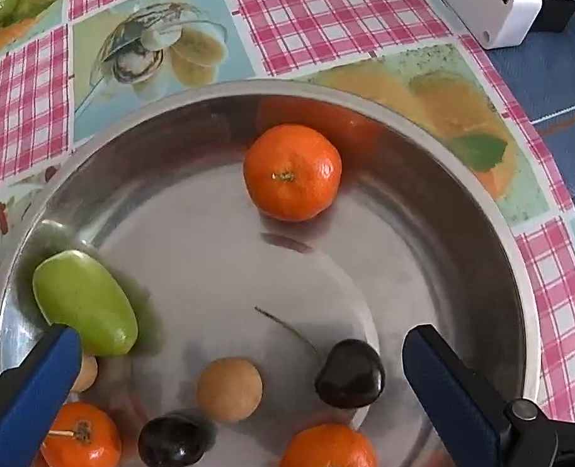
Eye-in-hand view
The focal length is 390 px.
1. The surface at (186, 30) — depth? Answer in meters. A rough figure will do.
Approximately 0.22 m.
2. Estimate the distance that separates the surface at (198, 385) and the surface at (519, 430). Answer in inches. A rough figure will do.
Somewhere around 5 in.
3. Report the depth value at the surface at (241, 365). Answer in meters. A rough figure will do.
Roughly 0.14 m from the viewpoint.
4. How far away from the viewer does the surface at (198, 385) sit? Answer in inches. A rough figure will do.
I'd estimate 6 in.
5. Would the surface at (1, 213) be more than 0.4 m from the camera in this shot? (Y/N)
N.
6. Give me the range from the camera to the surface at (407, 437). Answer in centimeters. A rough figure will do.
Looks like 14 cm.
